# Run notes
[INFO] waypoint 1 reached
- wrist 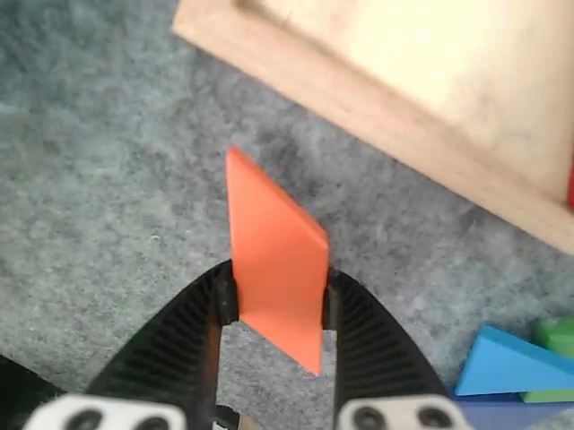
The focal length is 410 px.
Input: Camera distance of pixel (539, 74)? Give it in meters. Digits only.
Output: 0.095
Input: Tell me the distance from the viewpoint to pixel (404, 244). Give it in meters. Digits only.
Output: 0.126
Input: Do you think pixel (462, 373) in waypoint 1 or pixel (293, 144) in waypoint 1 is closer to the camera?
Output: pixel (293, 144) in waypoint 1
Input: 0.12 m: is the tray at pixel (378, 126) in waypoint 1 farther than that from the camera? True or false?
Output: False.
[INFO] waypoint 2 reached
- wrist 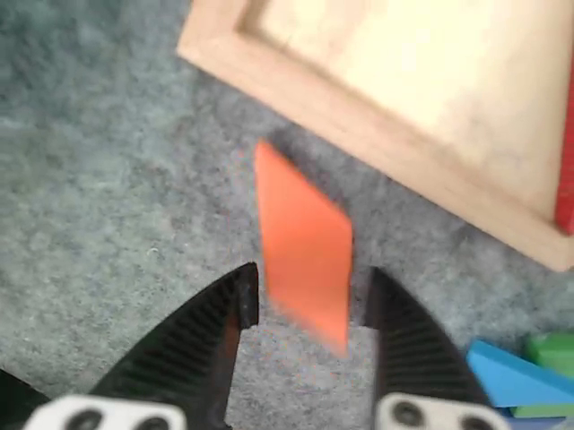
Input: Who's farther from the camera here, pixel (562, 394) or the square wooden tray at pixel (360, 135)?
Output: pixel (562, 394)
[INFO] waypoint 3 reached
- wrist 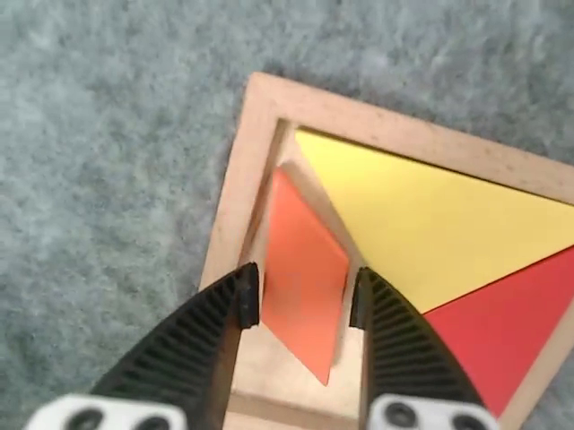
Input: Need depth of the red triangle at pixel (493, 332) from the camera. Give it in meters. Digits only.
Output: 0.131
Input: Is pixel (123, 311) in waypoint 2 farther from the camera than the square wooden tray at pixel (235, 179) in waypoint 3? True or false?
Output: True.
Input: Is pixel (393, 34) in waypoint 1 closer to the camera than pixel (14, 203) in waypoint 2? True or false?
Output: True.
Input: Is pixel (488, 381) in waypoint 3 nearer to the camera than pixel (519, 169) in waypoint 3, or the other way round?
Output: pixel (519, 169) in waypoint 3
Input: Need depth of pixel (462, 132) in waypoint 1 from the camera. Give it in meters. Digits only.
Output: 0.103
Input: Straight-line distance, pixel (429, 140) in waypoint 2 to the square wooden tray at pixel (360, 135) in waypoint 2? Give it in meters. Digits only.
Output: 0.020
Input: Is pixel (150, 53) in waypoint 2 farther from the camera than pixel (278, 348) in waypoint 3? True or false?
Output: False.
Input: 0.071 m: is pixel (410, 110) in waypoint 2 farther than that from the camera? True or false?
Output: True.
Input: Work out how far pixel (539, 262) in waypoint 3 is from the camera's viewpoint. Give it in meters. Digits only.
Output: 0.123
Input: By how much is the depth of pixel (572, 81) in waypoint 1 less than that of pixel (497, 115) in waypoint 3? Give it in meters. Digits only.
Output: 0.022
